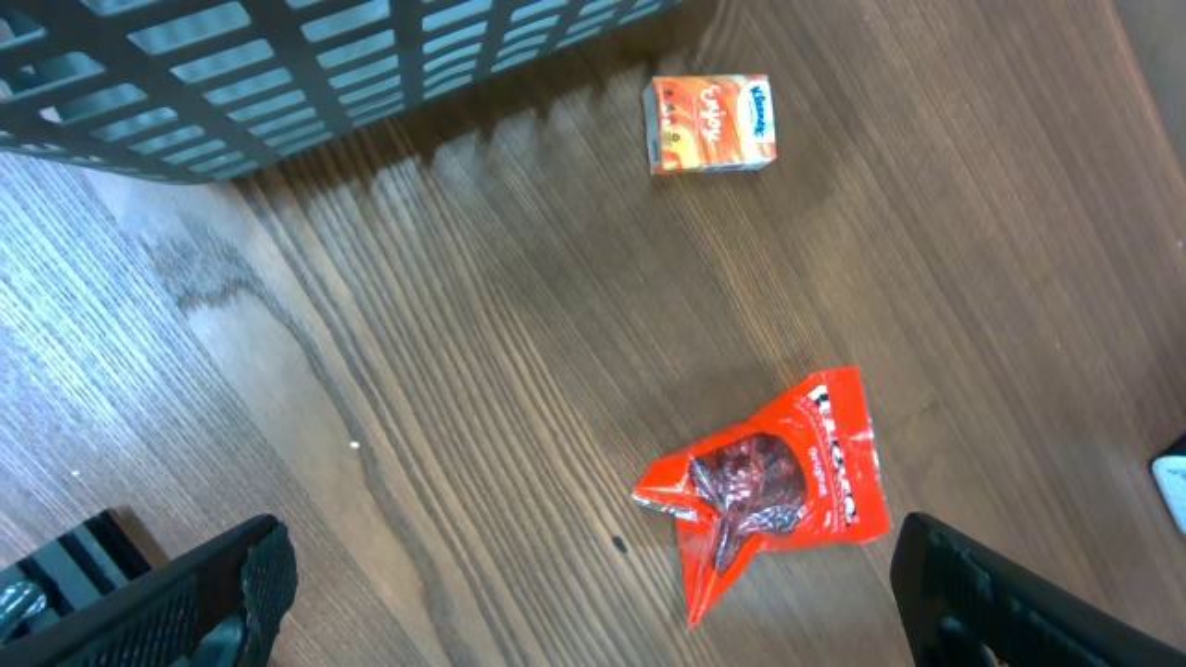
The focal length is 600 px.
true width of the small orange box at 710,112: 5.3 centimeters
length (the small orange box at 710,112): 7.7 centimeters
